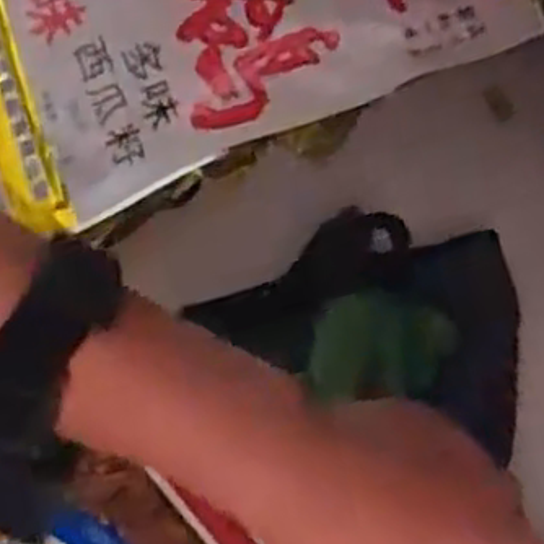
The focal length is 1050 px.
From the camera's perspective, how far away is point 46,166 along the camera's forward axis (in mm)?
445

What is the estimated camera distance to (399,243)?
0.47 metres

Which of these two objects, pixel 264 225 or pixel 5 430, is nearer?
pixel 264 225

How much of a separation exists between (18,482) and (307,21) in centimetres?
39.6

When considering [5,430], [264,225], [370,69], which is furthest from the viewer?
[5,430]

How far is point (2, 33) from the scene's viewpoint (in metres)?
0.46

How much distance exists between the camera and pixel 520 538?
0.36 meters

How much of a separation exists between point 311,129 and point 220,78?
78 mm

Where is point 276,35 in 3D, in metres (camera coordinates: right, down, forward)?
(0.001, -0.098, 0.435)

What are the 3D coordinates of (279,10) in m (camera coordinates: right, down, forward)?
(0.003, -0.108, 0.437)

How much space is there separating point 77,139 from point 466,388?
0.19 m

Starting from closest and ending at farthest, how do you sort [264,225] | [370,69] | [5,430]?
[370,69] < [264,225] < [5,430]

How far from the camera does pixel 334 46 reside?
1.419 feet

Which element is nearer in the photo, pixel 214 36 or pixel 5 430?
pixel 214 36

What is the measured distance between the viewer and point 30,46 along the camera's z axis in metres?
0.45

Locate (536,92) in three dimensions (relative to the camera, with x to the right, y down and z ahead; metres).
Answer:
(0.127, -0.087, 0.517)

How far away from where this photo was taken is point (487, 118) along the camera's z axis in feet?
1.72

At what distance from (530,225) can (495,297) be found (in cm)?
8.5

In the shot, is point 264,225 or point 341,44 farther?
point 264,225

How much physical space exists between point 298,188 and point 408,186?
2.28 inches

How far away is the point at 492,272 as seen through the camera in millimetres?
464

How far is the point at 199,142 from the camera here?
429mm

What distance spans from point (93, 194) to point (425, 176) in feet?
0.57
